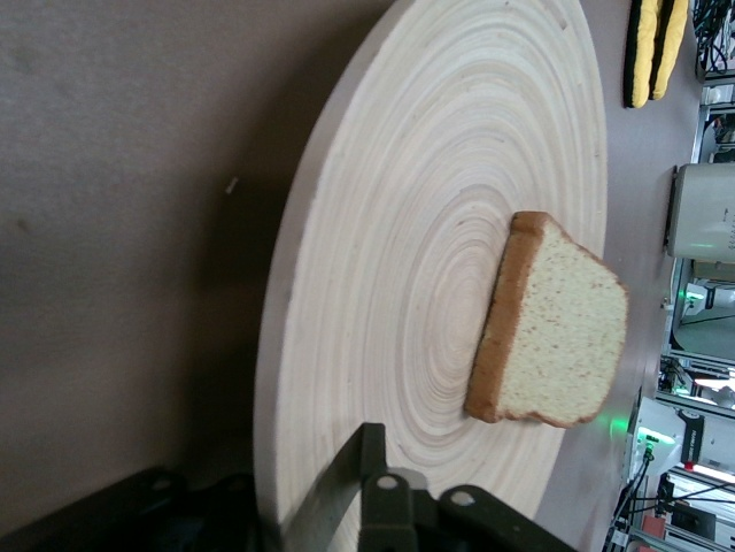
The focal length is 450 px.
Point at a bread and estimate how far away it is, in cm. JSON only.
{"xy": [552, 342], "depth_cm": 25.8}
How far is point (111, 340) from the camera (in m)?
0.101
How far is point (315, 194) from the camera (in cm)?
9.1
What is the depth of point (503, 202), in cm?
23.4
